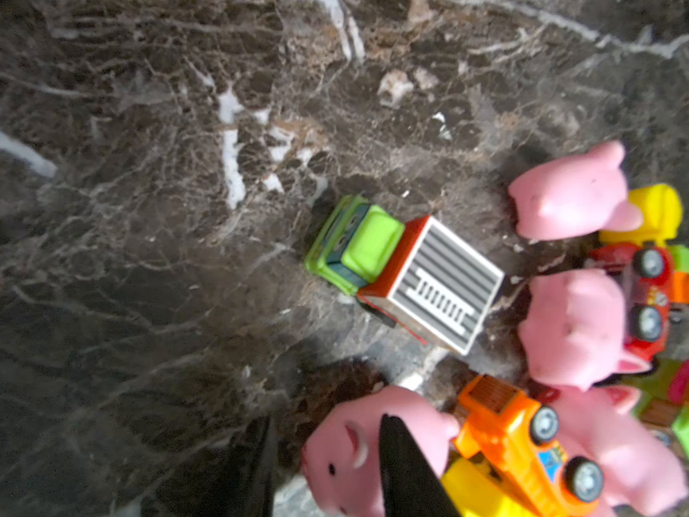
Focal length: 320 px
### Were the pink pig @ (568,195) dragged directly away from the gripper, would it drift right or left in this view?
Right

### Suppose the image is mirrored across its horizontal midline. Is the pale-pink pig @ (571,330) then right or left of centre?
Right

